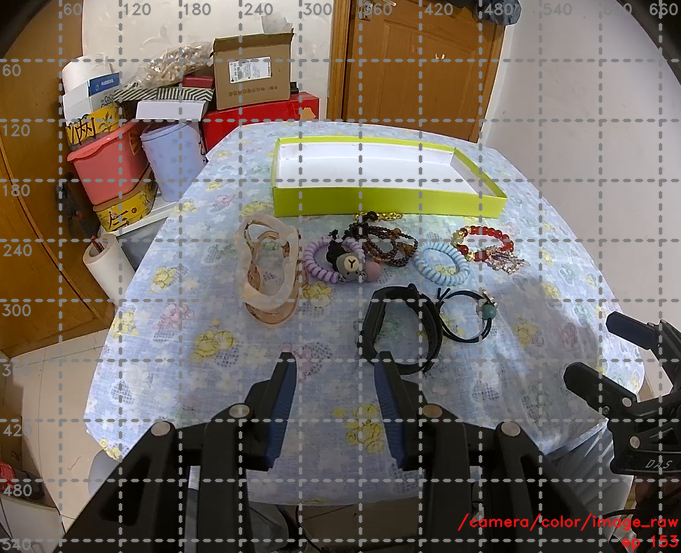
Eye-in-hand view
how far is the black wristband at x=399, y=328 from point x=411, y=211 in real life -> 145 mm
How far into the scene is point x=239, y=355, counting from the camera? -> 160 mm
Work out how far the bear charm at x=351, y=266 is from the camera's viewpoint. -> 196 mm
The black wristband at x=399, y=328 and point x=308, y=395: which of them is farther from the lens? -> The black wristband at x=399, y=328
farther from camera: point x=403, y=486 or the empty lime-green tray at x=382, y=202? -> The empty lime-green tray at x=382, y=202
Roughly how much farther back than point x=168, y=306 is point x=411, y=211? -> 98 mm
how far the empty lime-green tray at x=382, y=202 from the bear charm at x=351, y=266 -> 101 mm
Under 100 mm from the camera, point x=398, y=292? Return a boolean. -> False
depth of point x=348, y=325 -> 184 mm
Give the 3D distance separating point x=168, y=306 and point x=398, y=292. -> 176 mm
